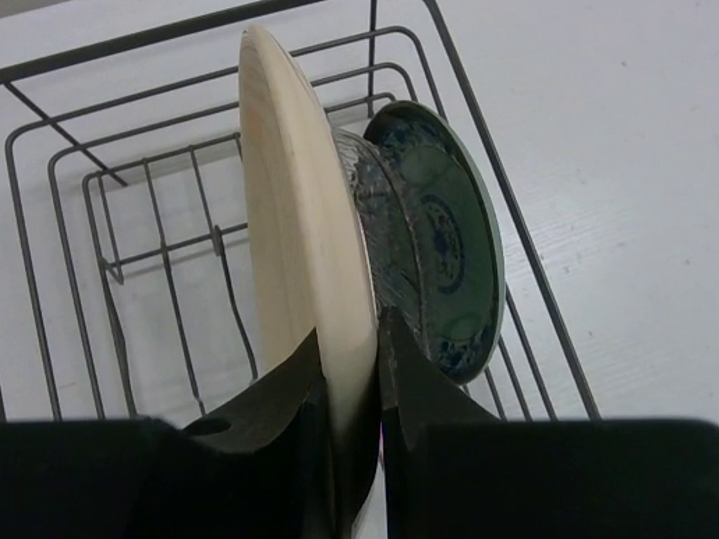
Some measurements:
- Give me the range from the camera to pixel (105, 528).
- 3.1 cm
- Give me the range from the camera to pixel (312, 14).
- 40.1 cm
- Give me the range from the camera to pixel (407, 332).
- 12.2 cm
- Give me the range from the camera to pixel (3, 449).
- 3.4 cm
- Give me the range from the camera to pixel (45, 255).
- 37.1 cm
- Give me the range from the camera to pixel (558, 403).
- 35.0 cm
